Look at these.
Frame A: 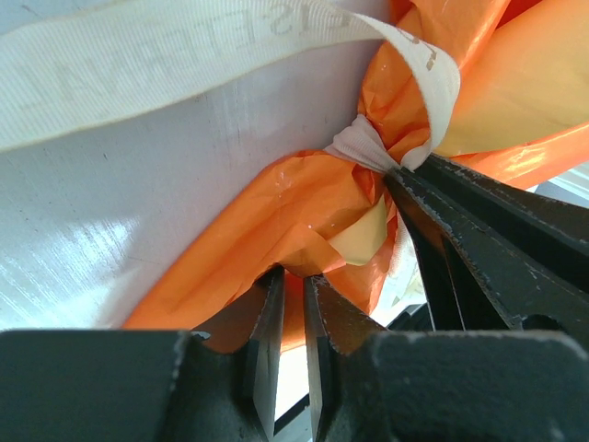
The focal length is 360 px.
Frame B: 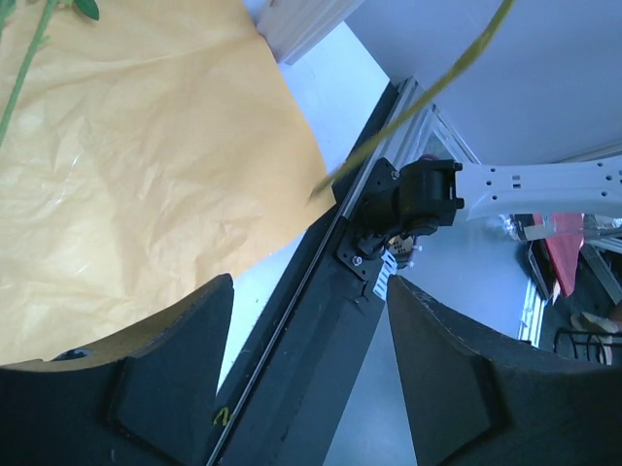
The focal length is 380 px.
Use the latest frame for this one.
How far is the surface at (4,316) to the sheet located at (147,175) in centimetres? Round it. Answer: 17 cm
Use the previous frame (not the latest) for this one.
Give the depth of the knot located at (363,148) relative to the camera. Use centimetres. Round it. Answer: 14 cm
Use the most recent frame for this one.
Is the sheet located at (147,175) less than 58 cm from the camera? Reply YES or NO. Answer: YES
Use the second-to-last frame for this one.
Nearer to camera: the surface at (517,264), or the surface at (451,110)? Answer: the surface at (517,264)
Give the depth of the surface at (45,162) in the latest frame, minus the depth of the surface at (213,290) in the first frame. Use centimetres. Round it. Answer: 21 cm
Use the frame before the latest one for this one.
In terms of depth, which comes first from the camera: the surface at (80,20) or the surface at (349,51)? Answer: the surface at (80,20)
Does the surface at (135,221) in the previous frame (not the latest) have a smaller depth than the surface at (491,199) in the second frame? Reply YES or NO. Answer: YES
